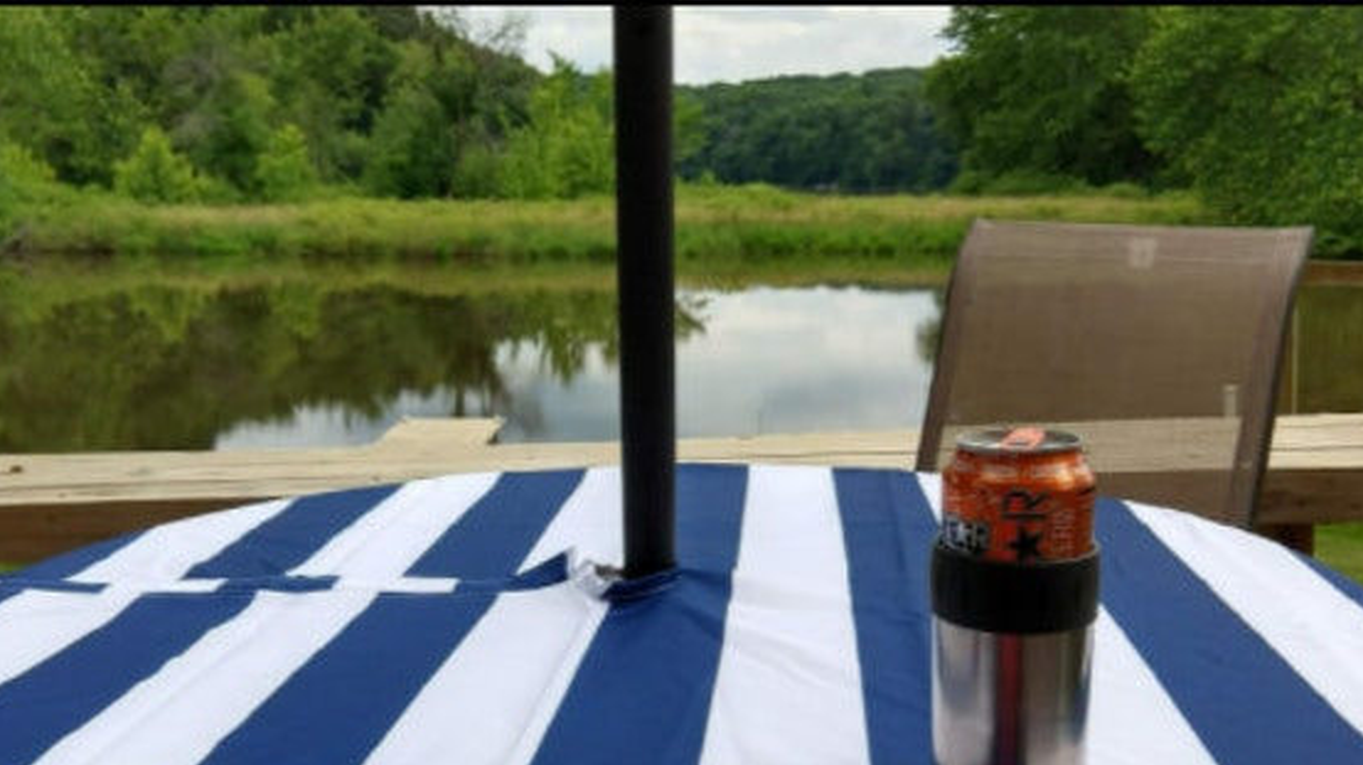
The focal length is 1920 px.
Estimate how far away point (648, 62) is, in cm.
112.0
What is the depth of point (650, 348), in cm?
116.5
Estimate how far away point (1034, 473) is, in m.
0.898
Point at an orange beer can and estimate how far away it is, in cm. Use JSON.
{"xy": [1017, 495], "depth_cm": 89.6}
